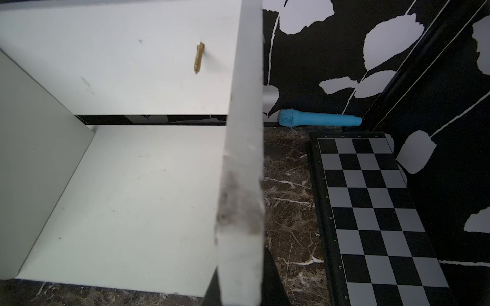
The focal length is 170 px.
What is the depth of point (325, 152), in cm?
40.3
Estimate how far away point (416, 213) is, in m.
0.329
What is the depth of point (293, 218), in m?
0.381
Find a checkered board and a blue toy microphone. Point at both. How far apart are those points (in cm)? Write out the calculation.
Checkered board: at (383, 268), depth: about 29.4 cm
Blue toy microphone: at (291, 117), depth: about 46.5 cm
Difference in the image plane: about 29.9 cm
Depth difference = 46.5 - 29.4 = 17.1 cm
Distance = sqrt(difference in the image plane^2 + depth difference^2) = sqrt(29.9^2 + 17.1^2) = 34.4 cm
